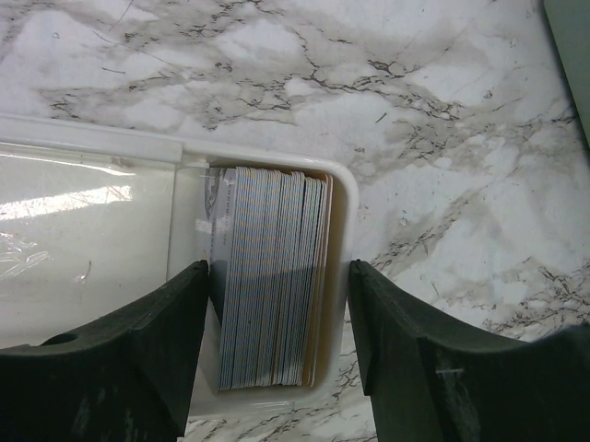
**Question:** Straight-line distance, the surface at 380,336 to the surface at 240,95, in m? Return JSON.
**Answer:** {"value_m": 0.135}

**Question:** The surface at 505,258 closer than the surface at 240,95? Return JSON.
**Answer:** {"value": false}

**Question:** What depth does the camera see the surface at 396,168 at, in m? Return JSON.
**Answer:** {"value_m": 0.217}

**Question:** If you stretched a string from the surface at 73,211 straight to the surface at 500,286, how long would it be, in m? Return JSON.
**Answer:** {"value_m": 0.269}

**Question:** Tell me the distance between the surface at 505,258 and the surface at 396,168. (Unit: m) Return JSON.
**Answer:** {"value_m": 0.113}

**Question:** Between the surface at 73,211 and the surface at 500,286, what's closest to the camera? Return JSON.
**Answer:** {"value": "surface at 73,211"}

